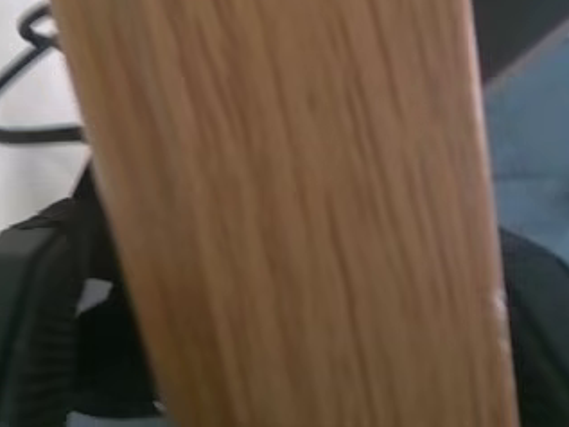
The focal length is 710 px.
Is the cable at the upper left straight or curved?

Curved

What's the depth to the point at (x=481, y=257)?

68 millimetres

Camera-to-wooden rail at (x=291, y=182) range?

66 millimetres

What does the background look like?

It is blurry, with a pale area on the left and a blue-grey area on the right.

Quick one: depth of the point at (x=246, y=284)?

68 millimetres

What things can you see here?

A wooden board, dark gripper parts, a black cable

